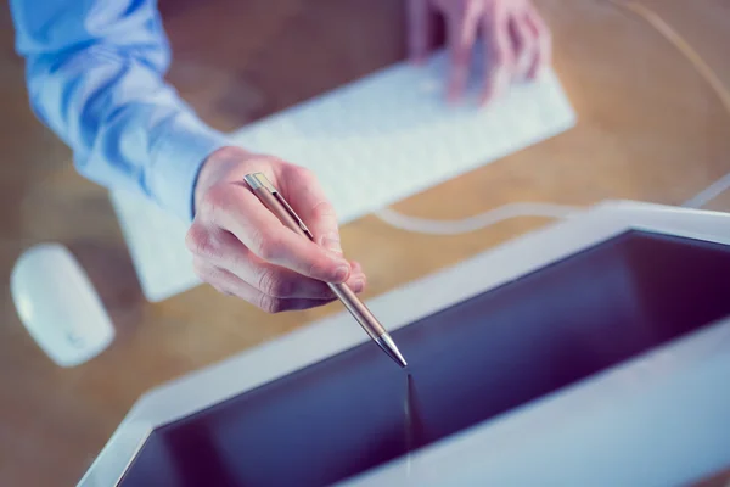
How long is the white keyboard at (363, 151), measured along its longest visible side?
14.2 inches
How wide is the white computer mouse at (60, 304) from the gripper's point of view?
2.3 inches
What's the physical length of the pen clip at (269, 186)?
2.1 inches
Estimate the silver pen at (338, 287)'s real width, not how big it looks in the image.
0.3 inches
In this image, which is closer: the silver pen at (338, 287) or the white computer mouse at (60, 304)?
The silver pen
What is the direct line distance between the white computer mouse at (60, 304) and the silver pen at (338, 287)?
10.2 inches
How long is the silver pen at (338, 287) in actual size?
5.7 inches
